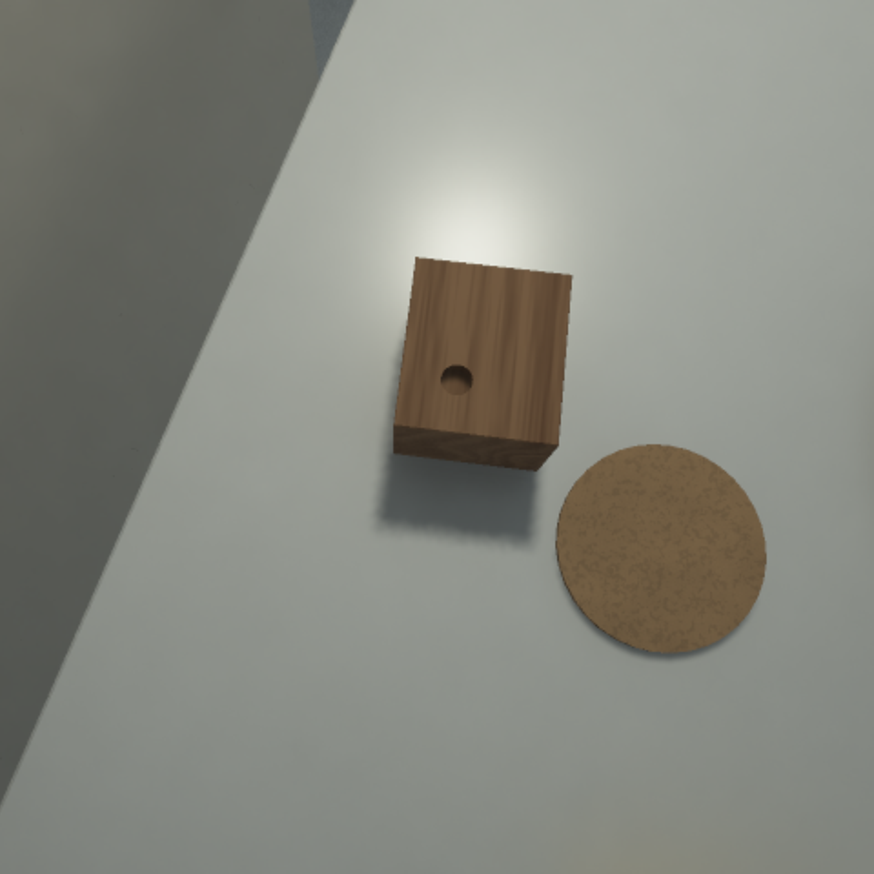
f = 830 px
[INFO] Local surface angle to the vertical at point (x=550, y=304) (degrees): 90
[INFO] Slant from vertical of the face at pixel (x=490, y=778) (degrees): 90
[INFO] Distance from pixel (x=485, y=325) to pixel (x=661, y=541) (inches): 5
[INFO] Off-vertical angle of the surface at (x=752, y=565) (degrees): 90
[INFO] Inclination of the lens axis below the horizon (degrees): 76
